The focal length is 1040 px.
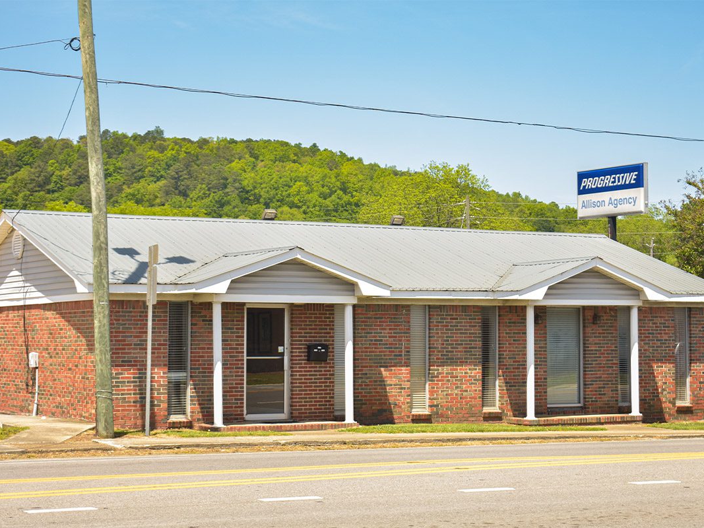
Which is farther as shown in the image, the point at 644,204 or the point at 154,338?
the point at 644,204

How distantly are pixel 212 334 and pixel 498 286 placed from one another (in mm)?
6988

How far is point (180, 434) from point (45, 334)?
5134 millimetres

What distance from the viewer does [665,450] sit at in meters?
17.7

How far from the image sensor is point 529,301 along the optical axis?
23.7 metres

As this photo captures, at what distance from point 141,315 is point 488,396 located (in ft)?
28.4

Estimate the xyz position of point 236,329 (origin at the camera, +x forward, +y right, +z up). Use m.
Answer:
(21.51, -2.39, -1.35)

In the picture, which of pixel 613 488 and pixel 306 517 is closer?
pixel 306 517

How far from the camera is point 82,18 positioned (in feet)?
59.3

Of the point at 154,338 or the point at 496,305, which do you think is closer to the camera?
the point at 154,338

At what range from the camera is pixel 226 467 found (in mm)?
14185

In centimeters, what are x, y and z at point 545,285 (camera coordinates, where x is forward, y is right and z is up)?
(2343, 438, -48)

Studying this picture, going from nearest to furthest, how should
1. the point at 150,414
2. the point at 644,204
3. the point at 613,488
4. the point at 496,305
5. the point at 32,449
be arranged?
the point at 613,488, the point at 32,449, the point at 150,414, the point at 496,305, the point at 644,204

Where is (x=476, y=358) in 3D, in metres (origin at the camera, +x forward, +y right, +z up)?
(24.15, 2.89, -2.19)

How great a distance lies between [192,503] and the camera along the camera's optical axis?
10.6 meters

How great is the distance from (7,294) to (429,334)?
32.5 feet

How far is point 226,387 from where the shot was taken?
70.2 ft

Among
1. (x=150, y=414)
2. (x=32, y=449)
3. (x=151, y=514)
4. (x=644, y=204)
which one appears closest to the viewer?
(x=151, y=514)

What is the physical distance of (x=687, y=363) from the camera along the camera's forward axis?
26826 mm

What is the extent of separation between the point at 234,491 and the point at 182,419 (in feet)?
30.8

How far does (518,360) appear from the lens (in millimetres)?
24584

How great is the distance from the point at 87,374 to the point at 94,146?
5.20 metres

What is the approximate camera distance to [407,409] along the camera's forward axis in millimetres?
23268
